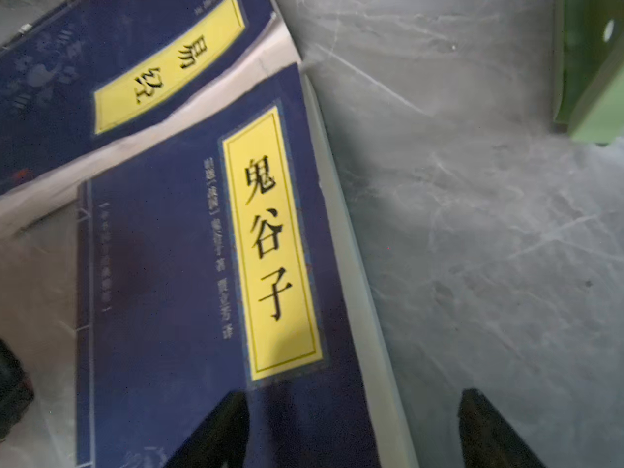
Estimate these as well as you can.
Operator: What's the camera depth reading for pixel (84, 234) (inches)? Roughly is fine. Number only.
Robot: 7
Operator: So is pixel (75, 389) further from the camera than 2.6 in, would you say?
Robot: yes
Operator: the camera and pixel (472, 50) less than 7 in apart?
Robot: yes
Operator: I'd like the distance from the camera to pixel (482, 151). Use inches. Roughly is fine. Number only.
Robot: 5
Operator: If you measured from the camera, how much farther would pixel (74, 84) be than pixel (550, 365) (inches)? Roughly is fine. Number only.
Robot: 4
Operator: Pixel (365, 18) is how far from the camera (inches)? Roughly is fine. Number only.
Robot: 6
